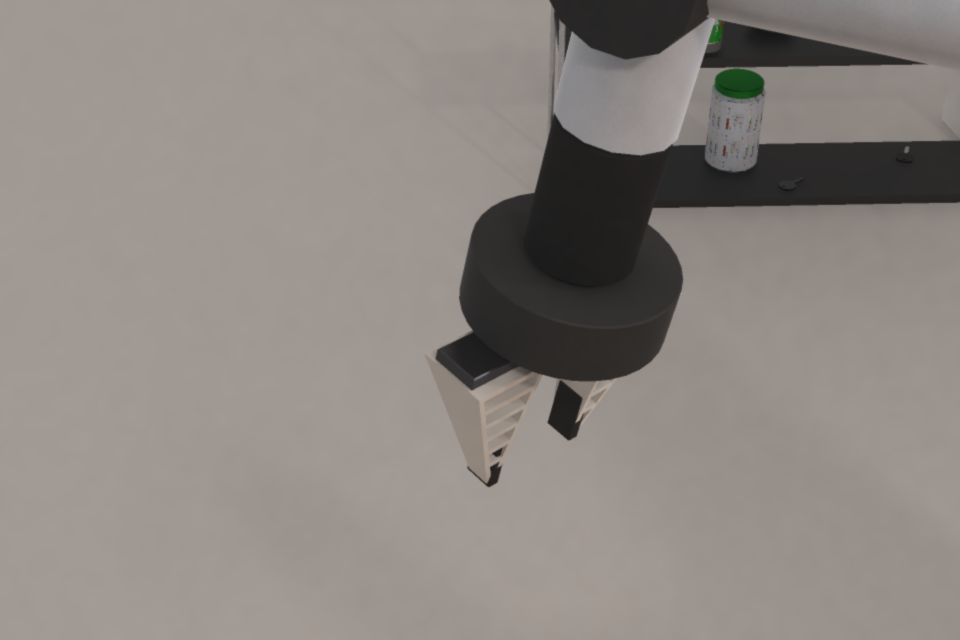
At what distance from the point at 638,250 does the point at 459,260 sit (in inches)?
67.28

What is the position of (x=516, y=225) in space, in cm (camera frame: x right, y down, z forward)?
(1.4, -3.6, 56.2)

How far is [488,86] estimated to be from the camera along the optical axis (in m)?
2.688

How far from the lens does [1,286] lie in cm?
219.6

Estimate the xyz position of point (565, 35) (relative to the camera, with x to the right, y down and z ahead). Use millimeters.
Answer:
(127, -423, 2168)

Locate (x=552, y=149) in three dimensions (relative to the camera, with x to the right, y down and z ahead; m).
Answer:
(0.026, -0.060, 0.516)

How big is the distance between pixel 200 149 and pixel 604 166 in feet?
6.860

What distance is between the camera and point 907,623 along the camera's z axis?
167.0cm

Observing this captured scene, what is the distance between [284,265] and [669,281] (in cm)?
172.7

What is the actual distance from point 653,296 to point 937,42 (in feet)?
0.552

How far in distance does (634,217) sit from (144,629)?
1.288 metres

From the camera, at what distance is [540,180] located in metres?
0.529

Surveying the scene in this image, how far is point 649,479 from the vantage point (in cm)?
186.0

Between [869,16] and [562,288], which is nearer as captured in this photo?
[869,16]

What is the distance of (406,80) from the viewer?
2.708 m

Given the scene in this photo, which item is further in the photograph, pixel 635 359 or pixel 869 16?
pixel 635 359

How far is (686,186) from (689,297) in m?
0.284

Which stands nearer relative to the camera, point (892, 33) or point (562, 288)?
point (892, 33)

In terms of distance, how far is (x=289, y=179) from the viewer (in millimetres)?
2434

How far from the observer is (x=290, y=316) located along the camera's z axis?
2135 millimetres

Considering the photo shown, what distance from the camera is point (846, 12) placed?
416 mm
